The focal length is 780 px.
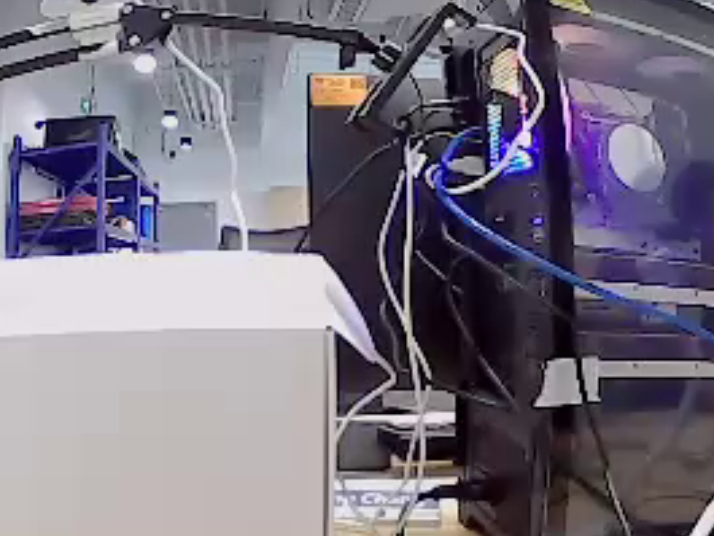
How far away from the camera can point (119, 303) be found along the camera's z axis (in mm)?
504

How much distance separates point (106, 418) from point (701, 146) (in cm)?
48.1

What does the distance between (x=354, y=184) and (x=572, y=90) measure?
28.6 centimetres

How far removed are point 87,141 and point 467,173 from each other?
13.946 feet

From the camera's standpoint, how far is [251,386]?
492 millimetres

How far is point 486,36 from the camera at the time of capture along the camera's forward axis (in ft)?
1.82

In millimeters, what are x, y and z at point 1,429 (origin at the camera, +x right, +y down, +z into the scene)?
(-243, 103, 471)

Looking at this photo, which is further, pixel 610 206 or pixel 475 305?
pixel 475 305

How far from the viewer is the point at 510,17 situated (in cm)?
50.2

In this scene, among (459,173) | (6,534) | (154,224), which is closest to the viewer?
(6,534)

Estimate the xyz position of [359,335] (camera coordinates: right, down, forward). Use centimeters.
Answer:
(0.2, 4.7, 53.5)

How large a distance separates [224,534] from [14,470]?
0.510 feet

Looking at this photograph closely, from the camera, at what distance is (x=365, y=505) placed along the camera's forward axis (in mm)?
728

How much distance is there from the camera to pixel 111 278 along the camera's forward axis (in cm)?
52.7

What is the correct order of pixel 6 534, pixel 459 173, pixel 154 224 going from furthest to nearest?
1. pixel 154 224
2. pixel 459 173
3. pixel 6 534

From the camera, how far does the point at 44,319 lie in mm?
486

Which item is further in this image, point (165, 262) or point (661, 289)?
point (165, 262)

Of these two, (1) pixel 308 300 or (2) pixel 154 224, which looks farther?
(2) pixel 154 224

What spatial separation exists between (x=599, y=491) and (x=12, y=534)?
420mm

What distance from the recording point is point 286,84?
5.16m

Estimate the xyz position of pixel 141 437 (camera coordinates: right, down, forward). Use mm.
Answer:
(-141, 110, 483)

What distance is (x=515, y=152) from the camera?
509mm

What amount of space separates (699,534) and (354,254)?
40.9 cm
